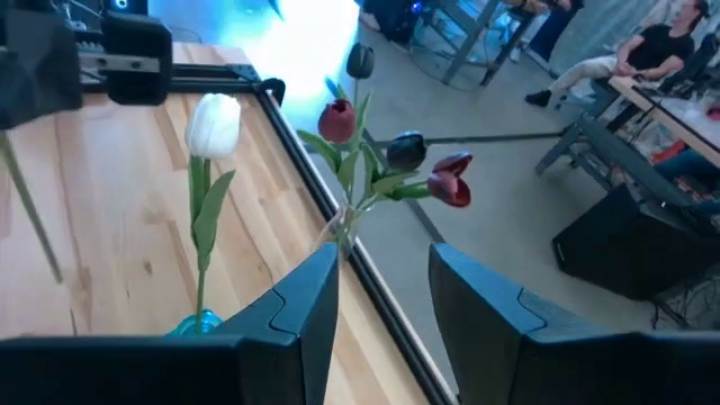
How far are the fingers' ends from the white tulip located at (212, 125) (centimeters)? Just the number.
18.7

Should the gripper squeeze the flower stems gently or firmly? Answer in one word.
Gently

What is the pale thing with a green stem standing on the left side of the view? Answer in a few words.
A white tulip.

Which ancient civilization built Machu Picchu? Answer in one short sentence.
The Inca built Machu Picchu.

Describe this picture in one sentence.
A gripper's two dark fingers reach toward tulips at a wooden table, with a person sitting at a desk in the background.

